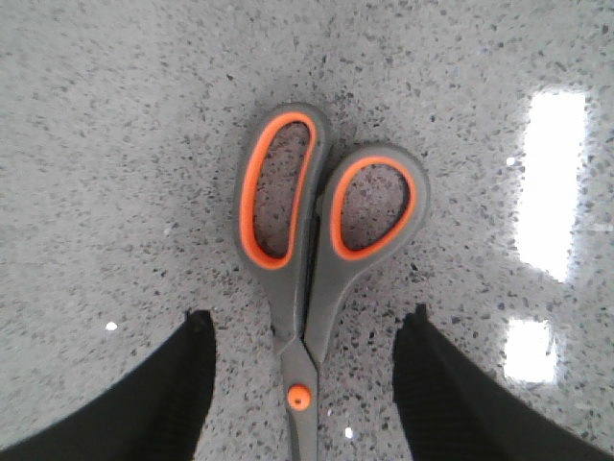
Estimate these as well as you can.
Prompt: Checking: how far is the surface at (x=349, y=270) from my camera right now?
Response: 186 millimetres.

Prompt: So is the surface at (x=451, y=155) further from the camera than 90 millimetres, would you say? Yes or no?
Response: Yes.

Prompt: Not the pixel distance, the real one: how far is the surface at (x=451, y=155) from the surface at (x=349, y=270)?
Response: 60 millimetres.

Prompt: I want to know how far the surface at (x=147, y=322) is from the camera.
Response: 221 millimetres.

